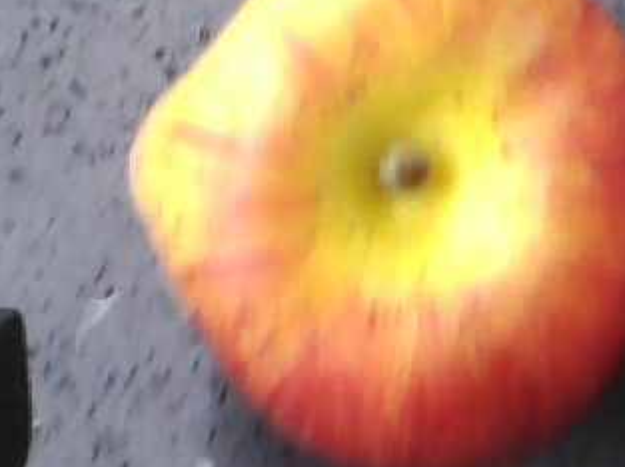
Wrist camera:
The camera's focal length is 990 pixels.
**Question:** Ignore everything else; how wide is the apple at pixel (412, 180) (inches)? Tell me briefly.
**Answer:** To fit around the apple at pixel (412, 180), the fingers should spread 2.6 inches.

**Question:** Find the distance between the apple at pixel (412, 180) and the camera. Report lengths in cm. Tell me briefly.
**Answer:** The z-distance from the camera to the apple at pixel (412, 180) is 12.4 centimeters.

